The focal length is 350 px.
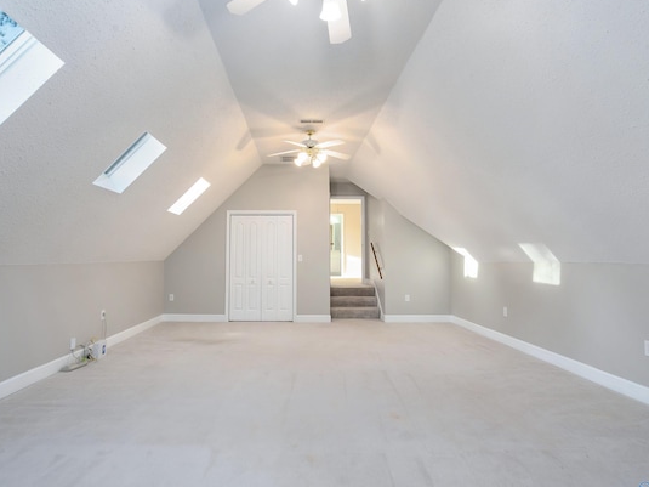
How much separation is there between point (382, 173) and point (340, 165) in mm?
1124

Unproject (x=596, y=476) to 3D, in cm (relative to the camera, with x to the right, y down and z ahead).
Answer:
(147, 127, 206)

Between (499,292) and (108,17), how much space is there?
17.8ft

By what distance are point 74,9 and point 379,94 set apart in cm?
276

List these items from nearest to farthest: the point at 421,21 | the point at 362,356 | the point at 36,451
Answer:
the point at 36,451
the point at 421,21
the point at 362,356

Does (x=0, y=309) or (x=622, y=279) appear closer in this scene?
(x=0, y=309)

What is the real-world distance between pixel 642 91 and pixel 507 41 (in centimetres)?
79

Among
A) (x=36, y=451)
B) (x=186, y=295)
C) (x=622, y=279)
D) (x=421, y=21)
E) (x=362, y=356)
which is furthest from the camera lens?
(x=186, y=295)

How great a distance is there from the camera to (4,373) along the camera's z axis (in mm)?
2871

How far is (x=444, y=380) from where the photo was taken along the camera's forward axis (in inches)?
140

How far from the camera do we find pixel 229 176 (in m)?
5.66

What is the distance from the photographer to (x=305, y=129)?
4721mm

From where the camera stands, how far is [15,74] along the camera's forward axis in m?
1.92

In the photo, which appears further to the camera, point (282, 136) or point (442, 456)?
point (282, 136)

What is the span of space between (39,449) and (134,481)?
0.79 meters

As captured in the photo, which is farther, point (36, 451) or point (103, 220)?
point (103, 220)

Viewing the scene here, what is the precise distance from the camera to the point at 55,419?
2487 millimetres

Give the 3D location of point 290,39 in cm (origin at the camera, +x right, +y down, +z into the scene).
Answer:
(-28, -162, 278)

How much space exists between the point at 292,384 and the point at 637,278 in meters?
3.18

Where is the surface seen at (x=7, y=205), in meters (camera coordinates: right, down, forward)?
(-2.31, -0.27, 2.41)

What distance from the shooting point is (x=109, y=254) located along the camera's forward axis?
435 cm

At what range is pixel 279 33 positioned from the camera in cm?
270

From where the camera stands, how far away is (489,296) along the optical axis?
18.2 feet
